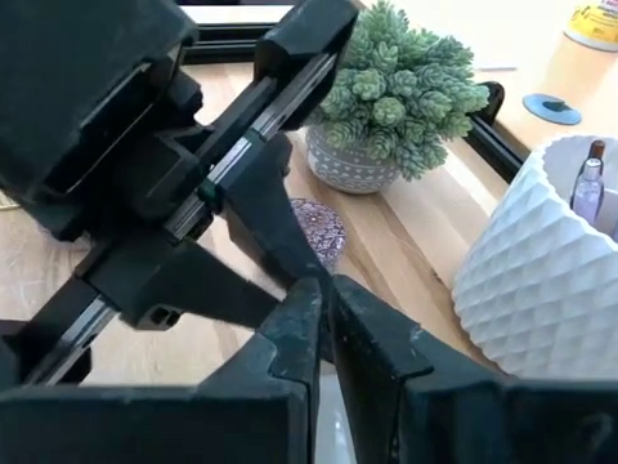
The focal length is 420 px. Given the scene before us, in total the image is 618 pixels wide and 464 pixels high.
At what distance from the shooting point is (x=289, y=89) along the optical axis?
0.484ft

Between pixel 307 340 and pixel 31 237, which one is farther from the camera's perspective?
pixel 31 237

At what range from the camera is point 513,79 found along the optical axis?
581 mm

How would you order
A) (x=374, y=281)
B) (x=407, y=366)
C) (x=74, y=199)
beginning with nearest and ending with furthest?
1. (x=407, y=366)
2. (x=74, y=199)
3. (x=374, y=281)

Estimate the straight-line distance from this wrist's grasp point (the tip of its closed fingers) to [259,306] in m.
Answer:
0.03

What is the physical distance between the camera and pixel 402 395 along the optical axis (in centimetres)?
6.2

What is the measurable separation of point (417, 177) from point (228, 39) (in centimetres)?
30.9

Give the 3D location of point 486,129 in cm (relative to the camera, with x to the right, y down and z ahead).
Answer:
(17.8, -10.3, 43.7)

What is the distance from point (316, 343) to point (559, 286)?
18.9 cm

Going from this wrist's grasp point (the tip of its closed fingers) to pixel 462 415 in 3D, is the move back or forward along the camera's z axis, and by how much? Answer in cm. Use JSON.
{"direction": "back", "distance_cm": 6.4}

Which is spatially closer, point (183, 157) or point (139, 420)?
point (139, 420)

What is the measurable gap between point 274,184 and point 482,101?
0.24 meters

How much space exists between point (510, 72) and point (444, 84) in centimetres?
37.0

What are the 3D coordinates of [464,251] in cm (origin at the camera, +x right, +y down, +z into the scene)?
(12.2, 1.6, 34.3)

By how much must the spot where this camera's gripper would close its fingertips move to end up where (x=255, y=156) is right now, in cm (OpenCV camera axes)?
(-2.2, -4.2, 2.5)

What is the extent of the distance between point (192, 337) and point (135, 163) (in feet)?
0.52

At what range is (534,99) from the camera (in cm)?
54.8

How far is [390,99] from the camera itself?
11.12 inches

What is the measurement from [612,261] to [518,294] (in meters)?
0.05

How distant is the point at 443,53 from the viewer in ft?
0.98

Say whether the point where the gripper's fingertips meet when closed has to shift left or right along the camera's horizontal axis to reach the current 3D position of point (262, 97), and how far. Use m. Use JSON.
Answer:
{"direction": "left", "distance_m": 0.021}

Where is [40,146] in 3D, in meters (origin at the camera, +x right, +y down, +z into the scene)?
(-0.063, -0.020, 0.096)

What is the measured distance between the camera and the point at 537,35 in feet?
2.36

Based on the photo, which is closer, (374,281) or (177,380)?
(177,380)

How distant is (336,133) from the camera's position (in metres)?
0.30

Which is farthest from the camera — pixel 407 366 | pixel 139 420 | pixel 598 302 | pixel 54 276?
pixel 54 276

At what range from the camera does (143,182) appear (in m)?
0.12
